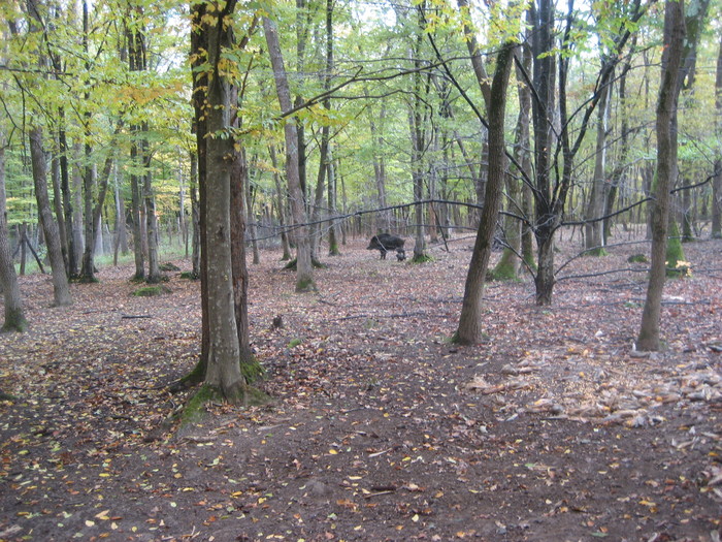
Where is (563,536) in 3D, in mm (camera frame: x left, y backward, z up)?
(-1286, -3066, -1683)

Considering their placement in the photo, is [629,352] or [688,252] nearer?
[629,352]

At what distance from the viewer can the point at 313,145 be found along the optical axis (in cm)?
3064

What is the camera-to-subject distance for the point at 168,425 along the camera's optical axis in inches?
205

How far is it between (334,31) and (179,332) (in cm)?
1210

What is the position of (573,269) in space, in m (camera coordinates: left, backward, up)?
(-6.33, -14.36, 0.03)

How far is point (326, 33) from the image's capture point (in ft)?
48.5

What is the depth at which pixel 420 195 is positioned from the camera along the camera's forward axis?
17406 millimetres

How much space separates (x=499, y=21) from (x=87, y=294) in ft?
43.5

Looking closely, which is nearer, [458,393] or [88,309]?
[458,393]

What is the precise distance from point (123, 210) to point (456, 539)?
35.1m

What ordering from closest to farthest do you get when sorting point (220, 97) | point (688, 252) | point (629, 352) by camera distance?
point (220, 97) → point (629, 352) → point (688, 252)

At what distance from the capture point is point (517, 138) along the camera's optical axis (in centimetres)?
1122

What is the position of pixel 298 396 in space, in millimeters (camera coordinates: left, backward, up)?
(763, -5910, -1539)

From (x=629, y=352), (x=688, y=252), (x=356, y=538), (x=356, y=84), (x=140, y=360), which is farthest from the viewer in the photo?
(x=356, y=84)

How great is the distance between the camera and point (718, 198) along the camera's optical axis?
703 inches

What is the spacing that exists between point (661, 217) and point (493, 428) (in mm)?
3258

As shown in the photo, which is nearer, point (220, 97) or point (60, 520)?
point (60, 520)

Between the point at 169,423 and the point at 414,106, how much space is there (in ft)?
46.2

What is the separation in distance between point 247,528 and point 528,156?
10037 mm

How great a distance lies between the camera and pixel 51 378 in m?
6.66

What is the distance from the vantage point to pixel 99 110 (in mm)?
9750

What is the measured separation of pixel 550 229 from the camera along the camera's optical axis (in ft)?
28.8
